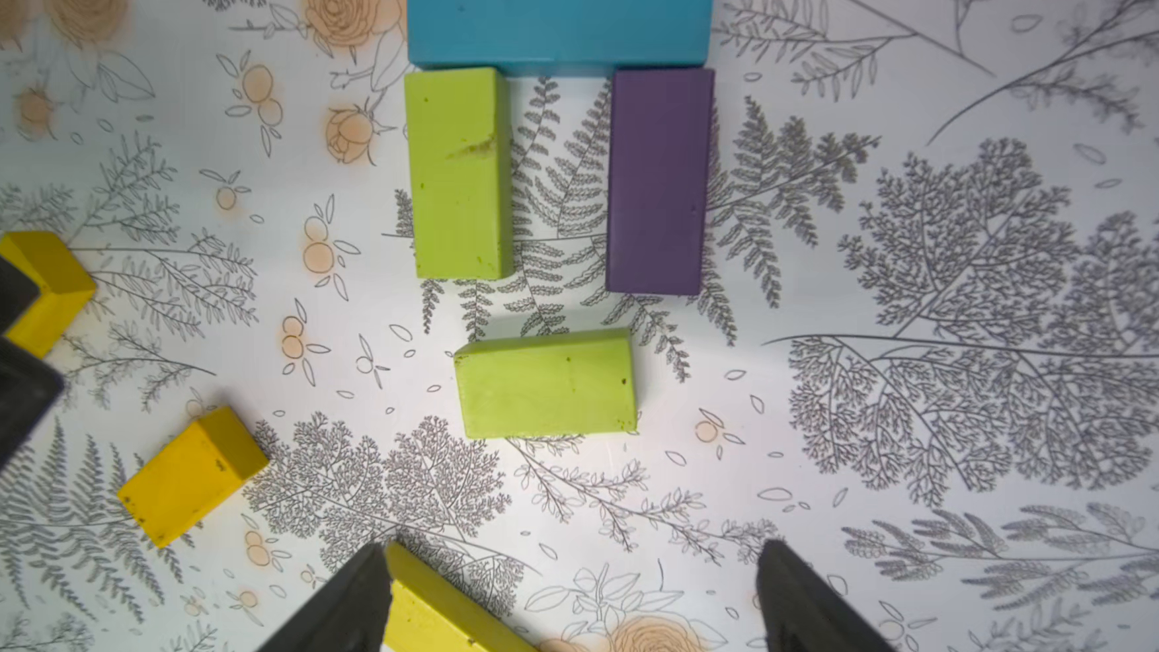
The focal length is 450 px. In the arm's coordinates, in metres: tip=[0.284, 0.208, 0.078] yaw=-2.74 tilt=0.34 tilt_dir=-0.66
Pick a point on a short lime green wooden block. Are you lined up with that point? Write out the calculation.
Short lime green wooden block: at (548, 386)
Spot straight below the gripper: (601, 427)
Offset right in the image ≈ -0.016 m
Offset up in the image ≈ 0.019 m
Image right, in the arm's axes = (cos(yaw), sin(yaw)) = (cos(-2.74), sin(-2.74)) = (-0.920, -0.391)
Image up, in the arm's axes = (-sin(yaw), cos(yaw)) = (0.391, -0.920)
Move = offset right × image right + offset up × image up = -0.016 × (-0.920, -0.391) + 0.019 × (0.391, -0.920) = (0.022, -0.011) m
Target = tip + move = (0.284, 0.208) + (0.022, -0.011) = (0.306, 0.197) m
Length of the move = √(0.022² + (-0.011)²) = 0.025 m
Lined up (within 0.02 m)? 0.025 ≥ 0.02, so no
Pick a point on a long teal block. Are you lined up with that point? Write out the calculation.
Long teal block: at (562, 4)
Spot straight below the gripper: (601, 427)
Offset right in the image ≈ -0.012 m
Offset up in the image ≈ 0.126 m
Image right, in the arm's axes = (cos(yaw), sin(yaw)) = (cos(-2.74), sin(-2.74)) = (-0.920, -0.391)
Image up, in the arm's axes = (-sin(yaw), cos(yaw)) = (0.391, -0.920)
Move = offset right × image right + offset up × image up = -0.012 × (-0.920, -0.391) + 0.126 × (0.391, -0.920) = (0.060, -0.111) m
Target = tip + move = (0.284, 0.208) + (0.060, -0.111) = (0.344, 0.097) m
Length of the move = √(0.060² + (-0.111)²) = 0.126 m
Lined up (within 0.02 m)? 0.126 ≥ 0.02, so no
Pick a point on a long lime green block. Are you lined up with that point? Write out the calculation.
Long lime green block: at (460, 177)
Spot straight below the gripper: (601, 427)
Offset right in the image ≈ -0.044 m
Offset up in the image ≈ 0.082 m
Image right, in the arm's axes = (cos(yaw), sin(yaw)) = (cos(-2.74), sin(-2.74)) = (-0.920, -0.391)
Image up, in the arm's axes = (-sin(yaw), cos(yaw)) = (0.391, -0.920)
Move = offset right × image right + offset up × image up = -0.044 × (-0.920, -0.391) + 0.082 × (0.391, -0.920) = (0.073, -0.058) m
Target = tip + move = (0.284, 0.208) + (0.073, -0.058) = (0.357, 0.150) m
Length of the move = √(0.073² + (-0.058)²) = 0.093 m
Lined up (within 0.02 m)? 0.093 ≥ 0.02, so no
